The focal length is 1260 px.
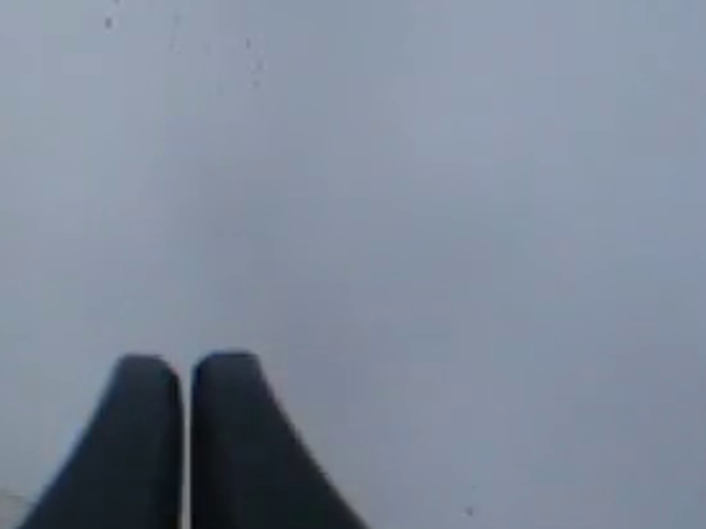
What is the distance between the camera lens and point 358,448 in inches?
24.49

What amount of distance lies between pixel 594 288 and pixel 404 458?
12.6 centimetres

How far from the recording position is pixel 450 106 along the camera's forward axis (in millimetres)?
553

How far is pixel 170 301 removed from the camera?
636 mm

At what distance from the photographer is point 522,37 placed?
0.533 m

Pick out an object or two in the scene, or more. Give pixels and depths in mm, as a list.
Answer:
- grey-white wall [540, 52]: 532 mm

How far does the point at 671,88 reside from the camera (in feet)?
1.705

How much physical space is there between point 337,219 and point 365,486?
0.131 meters

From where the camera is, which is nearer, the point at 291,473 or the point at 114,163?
the point at 291,473

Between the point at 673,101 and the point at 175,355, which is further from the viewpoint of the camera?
the point at 175,355

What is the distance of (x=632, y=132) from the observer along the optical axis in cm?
53.0

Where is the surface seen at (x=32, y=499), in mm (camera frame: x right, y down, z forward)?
(-177, 129, 707)

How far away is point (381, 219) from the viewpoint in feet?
1.907

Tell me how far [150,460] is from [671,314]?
477 millimetres

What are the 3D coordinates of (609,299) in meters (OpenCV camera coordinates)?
(0.107, 0.013, 0.557)

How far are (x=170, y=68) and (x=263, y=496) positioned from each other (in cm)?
52.2

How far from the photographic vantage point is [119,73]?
606mm

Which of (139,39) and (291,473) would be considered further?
(139,39)
